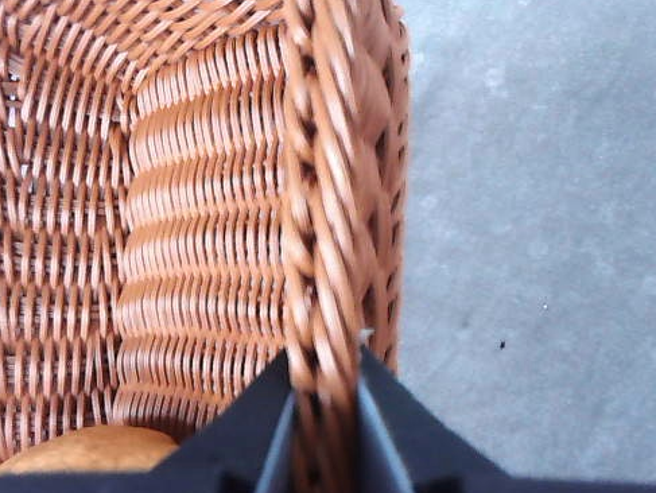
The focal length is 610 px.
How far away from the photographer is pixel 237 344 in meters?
0.207

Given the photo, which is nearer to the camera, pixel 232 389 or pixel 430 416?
pixel 430 416

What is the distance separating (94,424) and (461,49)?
324 mm

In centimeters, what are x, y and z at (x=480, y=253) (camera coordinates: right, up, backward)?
(9.2, -0.4, -36.7)

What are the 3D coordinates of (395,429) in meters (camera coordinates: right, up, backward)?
(0.010, -0.028, -0.092)

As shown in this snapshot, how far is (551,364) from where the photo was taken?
333 millimetres

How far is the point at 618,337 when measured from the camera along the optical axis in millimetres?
322

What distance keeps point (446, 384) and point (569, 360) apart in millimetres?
69

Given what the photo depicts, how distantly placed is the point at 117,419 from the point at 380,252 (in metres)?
0.152

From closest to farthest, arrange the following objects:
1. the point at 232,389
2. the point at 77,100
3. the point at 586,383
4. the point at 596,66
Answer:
the point at 232,389
the point at 77,100
the point at 586,383
the point at 596,66

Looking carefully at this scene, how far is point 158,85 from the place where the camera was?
255 mm

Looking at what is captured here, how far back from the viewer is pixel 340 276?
0.110 m

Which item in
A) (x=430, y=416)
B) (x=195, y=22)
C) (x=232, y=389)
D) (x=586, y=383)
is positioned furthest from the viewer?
(x=586, y=383)

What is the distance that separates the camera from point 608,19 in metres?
0.375

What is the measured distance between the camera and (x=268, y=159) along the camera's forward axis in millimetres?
211

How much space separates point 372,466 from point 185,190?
17.1cm

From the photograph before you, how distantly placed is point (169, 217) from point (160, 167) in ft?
0.075

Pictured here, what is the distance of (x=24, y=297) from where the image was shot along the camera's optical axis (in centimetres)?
23.9

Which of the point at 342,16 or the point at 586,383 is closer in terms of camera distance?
the point at 342,16

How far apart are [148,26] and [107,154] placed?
0.188ft

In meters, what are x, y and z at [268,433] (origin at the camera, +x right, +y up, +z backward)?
(-0.009, -0.028, -0.091)

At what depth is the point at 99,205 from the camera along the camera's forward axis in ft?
0.852

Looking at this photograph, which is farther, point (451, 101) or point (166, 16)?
point (451, 101)
